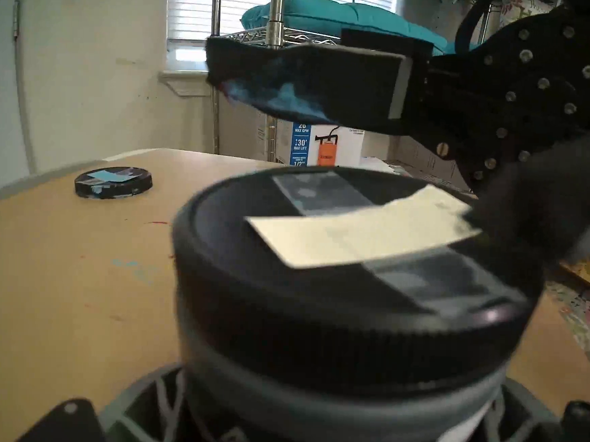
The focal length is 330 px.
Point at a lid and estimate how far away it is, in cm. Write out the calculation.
Position in the image: (105, 182)
Endpoints: (74, 183), (152, 181)
Size in pixels = sqrt((152 - 74)**2 + (183 - 181)**2) = 78 px
Real size ~ 7.0 cm
Distance = focal length * real size / size in pixels = 330 * 7.0 / 78 = 29.6 cm
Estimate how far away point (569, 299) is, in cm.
141.1
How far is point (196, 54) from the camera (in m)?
0.954
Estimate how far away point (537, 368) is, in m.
0.151
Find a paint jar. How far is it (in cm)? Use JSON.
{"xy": [291, 396], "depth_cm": 4.9}
